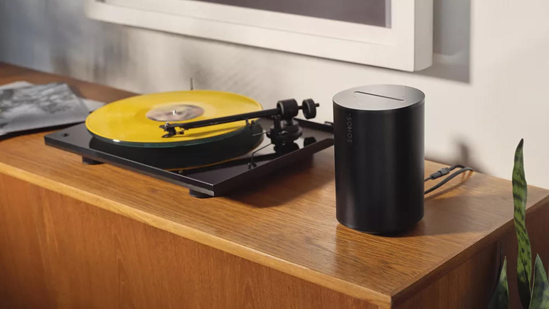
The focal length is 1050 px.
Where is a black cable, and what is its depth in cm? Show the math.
Location: (447, 178)
Edges: (424, 193), (469, 167)
Apparent size = √((469 − 424)² + (193 − 167)²) = 52 px
Real size ≈ 8.2 cm
Distance from the camera = focal length × real size / apparent size = 1050 × 8.2 / 52 = 165.6 cm
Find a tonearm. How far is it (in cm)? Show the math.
Location: (275, 114)
Edges: (161, 127), (315, 115)
Apparent size = √((315 − 161)² + (127 − 115)²) = 154 px
Real size ≈ 25.5 cm
Distance from the camera = focal length × real size / apparent size = 1050 × 25.5 / 154 = 173.9 cm
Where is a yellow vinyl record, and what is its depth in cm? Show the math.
Location: (170, 109)
Edges: (86, 126), (261, 107)
Apparent size = √((261 − 86)² + (126 − 107)²) = 176 px
Real size ≈ 29.8 cm
Distance from the camera = focal length × real size / apparent size = 1050 × 29.8 / 176 = 177.8 cm
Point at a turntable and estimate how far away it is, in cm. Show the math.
Location: (198, 138)
Edges: (44, 138), (331, 138)
Apparent size = 331 − 44 = 287 px
Real size ≈ 47.0 cm
Distance from the camera = focal length × real size / apparent size = 1050 × 47.0 / 287 = 172.0 cm
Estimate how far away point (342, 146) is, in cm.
145.3
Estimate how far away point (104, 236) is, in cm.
170.5
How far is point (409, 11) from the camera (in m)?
1.656
